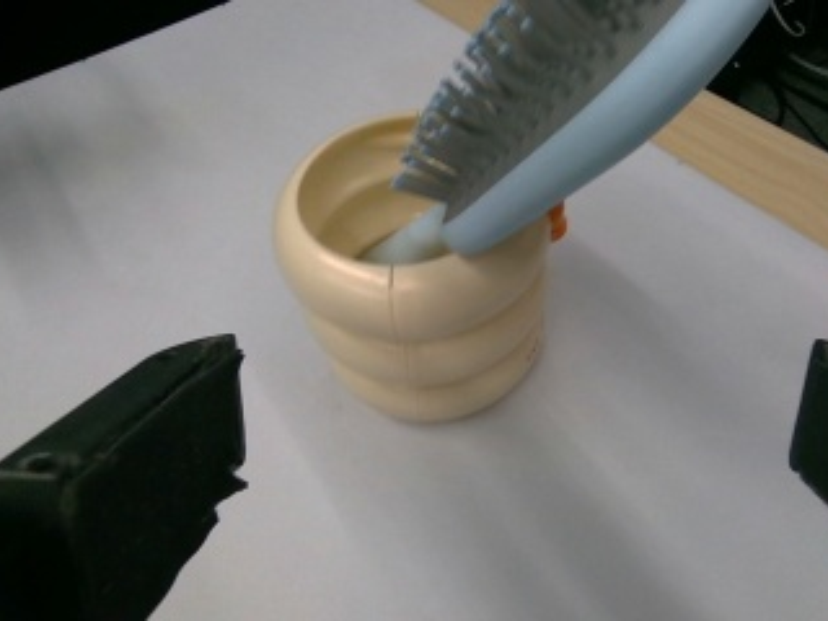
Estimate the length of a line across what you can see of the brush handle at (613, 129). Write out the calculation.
Real span ≈ 1.2 cm
Opposite edges: (590, 104), (632, 149)
Span in pixels = √((632 - 590)² + (149 - 104)²) = 62 px
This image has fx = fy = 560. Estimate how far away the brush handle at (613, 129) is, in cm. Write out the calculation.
Depth = focal length × real span / span in pixels = 560 × 1.2 / 62 = 10.8 cm
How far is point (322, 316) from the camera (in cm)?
19.6
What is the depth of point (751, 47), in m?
1.339
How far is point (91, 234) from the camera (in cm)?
33.9
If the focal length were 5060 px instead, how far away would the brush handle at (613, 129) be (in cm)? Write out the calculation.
Depth = focal length × real span / span in pixels = 5060 × 1.2 / 62 = 97.9 cm
